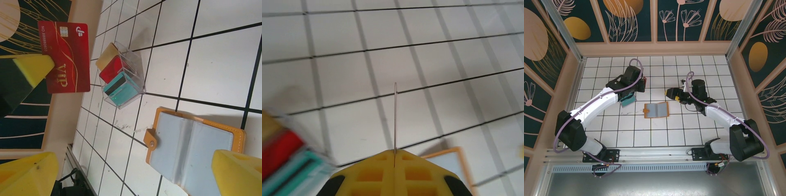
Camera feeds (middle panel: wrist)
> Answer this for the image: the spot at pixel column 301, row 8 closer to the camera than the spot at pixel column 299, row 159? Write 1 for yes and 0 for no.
0
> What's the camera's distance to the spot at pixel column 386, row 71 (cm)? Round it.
roughly 32cm
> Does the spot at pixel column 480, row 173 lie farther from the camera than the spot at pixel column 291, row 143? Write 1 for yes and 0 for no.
1
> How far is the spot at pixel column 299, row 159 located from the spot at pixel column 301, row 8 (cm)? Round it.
roughly 29cm
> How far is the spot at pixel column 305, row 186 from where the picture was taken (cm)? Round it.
roughly 21cm
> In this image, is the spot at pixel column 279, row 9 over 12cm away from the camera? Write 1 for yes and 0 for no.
1
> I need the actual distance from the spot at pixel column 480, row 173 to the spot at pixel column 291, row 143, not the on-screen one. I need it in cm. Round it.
roughly 32cm
